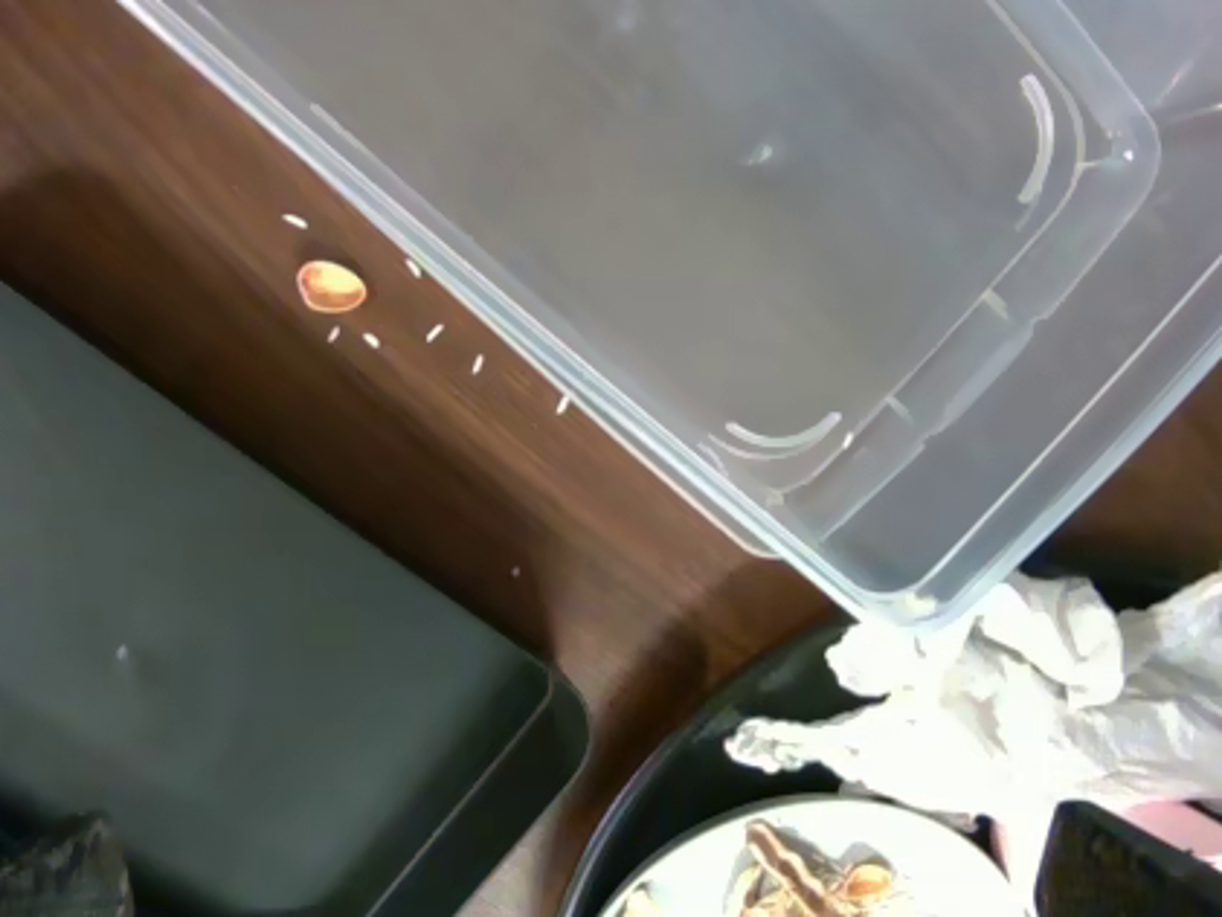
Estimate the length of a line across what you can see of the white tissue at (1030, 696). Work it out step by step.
True size ≈ 7.7 cm
Edge pixels: (1027, 807), (1035, 581)
Size in pixels = √((1035 − 1027)² + (807 − 581)²) = 226 px
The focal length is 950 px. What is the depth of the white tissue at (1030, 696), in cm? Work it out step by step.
Distance = focal length × true size ÷ size in pixels = 950 × 7.7 ÷ 226 = 32.4 cm
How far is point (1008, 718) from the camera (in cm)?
31.8
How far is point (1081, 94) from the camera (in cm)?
30.3
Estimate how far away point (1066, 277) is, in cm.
31.0
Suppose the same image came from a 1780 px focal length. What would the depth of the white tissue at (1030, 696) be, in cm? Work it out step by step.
Distance = focal length × true size ÷ size in pixels = 1780 × 7.7 ÷ 226 = 60.6 cm
